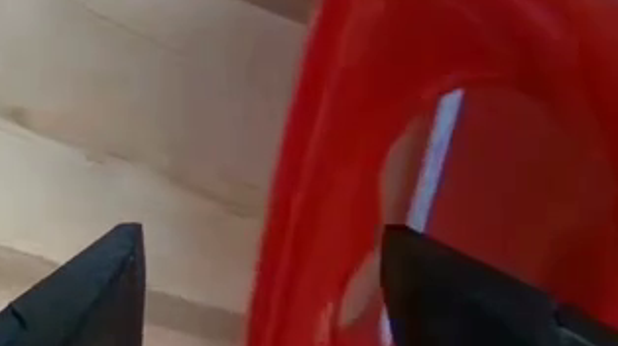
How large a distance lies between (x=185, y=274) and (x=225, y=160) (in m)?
0.040

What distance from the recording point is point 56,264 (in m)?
0.179

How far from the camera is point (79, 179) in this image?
16.5 centimetres

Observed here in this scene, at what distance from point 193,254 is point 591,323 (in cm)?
12.4

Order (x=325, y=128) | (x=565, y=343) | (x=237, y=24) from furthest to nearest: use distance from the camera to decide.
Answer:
(x=237, y=24) → (x=325, y=128) → (x=565, y=343)

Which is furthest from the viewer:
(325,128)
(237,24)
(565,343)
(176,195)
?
(176,195)

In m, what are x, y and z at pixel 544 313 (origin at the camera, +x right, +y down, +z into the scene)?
(0.026, 0.016, 0.078)

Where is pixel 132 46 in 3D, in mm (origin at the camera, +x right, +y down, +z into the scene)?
(-42, -30, 148)

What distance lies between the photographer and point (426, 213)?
0.559 feet

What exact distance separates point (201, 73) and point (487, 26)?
0.214 feet

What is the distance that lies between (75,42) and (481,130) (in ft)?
0.324

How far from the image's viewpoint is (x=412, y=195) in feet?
0.557

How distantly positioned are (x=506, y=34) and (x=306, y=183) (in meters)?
0.051

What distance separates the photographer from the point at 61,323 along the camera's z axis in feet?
0.222

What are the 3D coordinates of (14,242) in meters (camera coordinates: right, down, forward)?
(-0.084, 0.020, 0.172)

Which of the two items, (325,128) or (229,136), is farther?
(229,136)

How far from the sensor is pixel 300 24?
15.1 cm

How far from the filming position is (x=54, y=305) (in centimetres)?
7.2

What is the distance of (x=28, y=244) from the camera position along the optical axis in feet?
0.569

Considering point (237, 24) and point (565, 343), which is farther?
point (237, 24)

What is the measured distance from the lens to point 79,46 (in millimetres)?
146

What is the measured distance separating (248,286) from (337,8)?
9.8 cm

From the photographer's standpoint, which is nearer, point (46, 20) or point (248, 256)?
point (46, 20)
